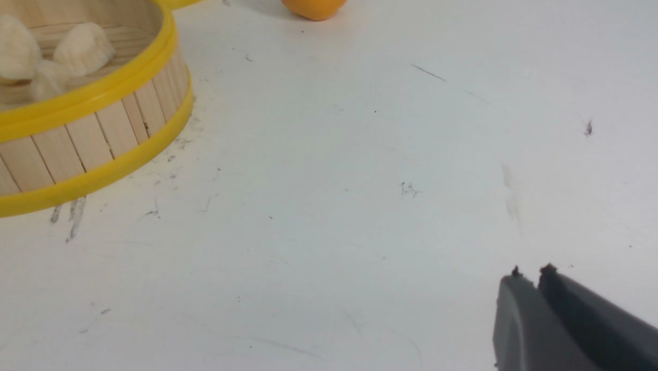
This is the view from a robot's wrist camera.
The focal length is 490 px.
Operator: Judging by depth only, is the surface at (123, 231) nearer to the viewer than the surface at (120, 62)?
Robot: Yes.
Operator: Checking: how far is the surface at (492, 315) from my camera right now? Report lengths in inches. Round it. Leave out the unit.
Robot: 10
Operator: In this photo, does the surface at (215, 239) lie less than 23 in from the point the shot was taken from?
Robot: Yes.
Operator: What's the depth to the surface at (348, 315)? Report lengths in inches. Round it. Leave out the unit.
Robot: 10
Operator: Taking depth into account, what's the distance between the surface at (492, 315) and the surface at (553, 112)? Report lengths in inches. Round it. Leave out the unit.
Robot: 8
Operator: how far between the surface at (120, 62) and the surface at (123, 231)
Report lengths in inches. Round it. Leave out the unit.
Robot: 6
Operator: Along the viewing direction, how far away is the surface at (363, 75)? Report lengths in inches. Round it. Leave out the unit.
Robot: 17
